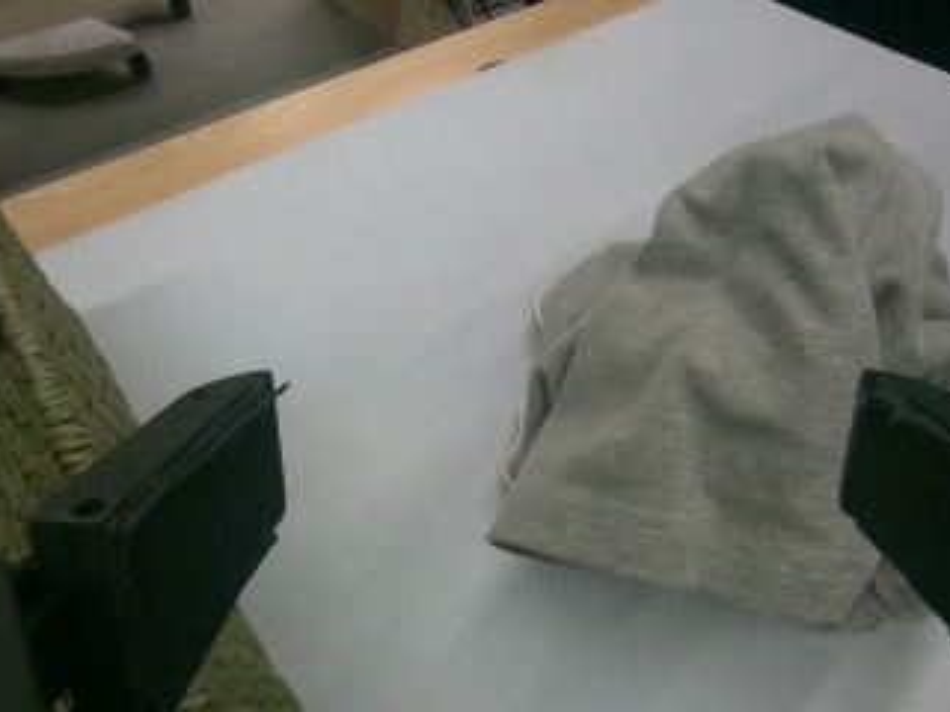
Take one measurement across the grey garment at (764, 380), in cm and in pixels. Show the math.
Real size ≈ 14.6 cm
Opposite edges: (712, 591), (828, 121)
Size in the image = √((828 − 712)² + (591 − 121)²) = 484 px
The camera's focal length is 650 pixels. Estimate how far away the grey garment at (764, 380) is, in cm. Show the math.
Distance from the camera = focal length × real size / size in the image = 650 × 14.6 / 484 = 19.6 cm
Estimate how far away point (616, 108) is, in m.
0.466
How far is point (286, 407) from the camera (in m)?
0.300
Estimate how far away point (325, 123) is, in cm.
48.4
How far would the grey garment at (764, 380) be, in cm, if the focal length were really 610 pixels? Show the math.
Distance from the camera = focal length × real size / size in the image = 610 × 14.6 / 484 = 18.4 cm
